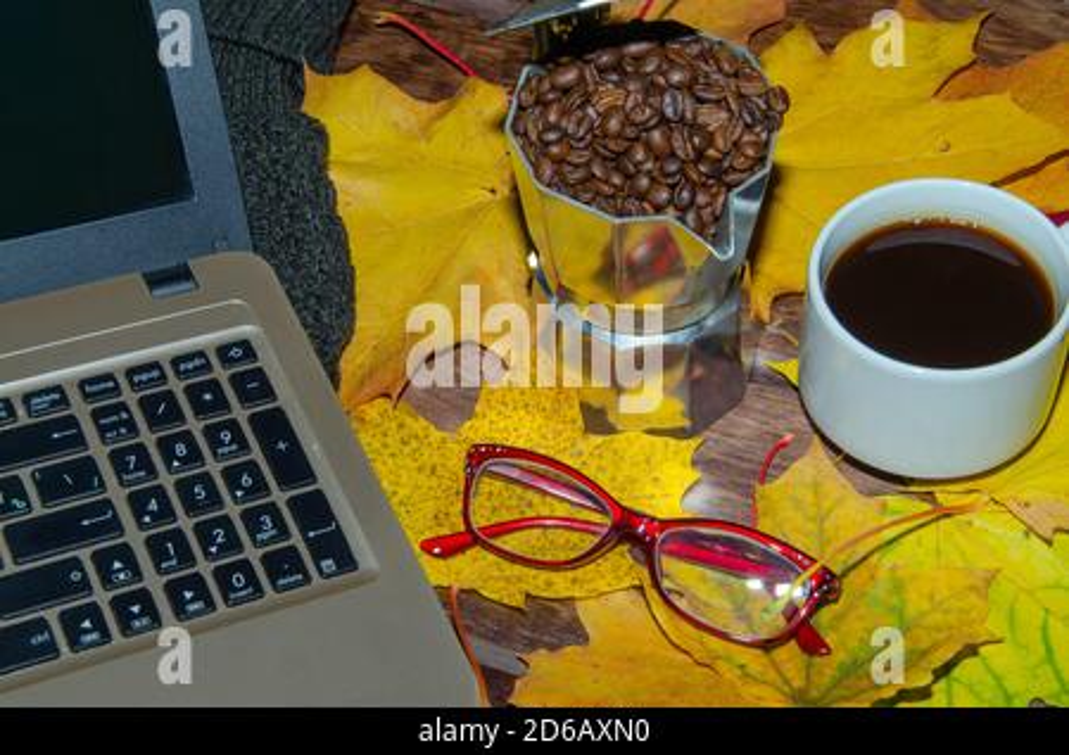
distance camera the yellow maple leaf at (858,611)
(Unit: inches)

About 40 in.

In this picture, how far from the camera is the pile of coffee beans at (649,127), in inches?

About 41 in.

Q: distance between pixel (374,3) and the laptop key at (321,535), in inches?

About 11 in.

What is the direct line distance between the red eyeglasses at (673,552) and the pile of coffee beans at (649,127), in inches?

About 6 in.

